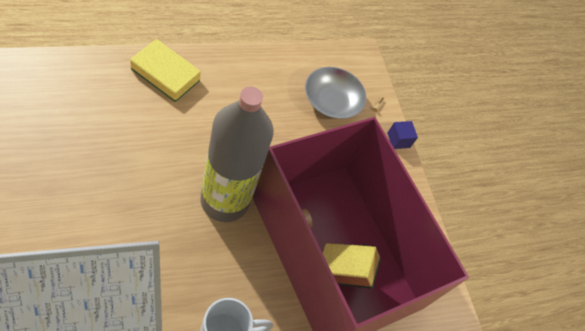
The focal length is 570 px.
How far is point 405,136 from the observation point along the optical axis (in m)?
1.12

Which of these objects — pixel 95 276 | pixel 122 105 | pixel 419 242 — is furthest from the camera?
pixel 122 105

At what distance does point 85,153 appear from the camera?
3.268 ft

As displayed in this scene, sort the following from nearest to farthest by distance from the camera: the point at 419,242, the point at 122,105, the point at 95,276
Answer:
the point at 95,276 → the point at 419,242 → the point at 122,105

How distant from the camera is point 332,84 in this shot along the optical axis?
1.19m

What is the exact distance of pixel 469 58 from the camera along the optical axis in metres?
2.35

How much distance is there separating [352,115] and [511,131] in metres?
1.30

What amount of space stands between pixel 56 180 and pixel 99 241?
135 millimetres

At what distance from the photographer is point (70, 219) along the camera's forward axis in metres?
0.93

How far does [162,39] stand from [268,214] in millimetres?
1286

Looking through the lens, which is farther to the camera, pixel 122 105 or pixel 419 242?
pixel 122 105

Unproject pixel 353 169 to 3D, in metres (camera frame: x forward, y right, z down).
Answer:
(1.066, 0.114, 0.007)

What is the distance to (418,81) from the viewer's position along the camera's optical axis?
2.22 meters

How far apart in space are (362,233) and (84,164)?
0.51 meters

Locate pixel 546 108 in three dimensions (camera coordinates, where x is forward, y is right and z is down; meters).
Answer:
(2.300, 1.025, -0.230)

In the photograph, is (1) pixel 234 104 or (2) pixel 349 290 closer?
(1) pixel 234 104

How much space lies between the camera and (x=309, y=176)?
3.462 feet

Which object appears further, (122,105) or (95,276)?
(122,105)

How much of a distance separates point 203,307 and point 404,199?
1.213 feet

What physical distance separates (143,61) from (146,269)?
1.541 ft

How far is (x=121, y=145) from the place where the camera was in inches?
40.12

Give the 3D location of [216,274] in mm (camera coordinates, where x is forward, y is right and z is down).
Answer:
(939, -126, 180)

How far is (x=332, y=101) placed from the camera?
116.7 centimetres
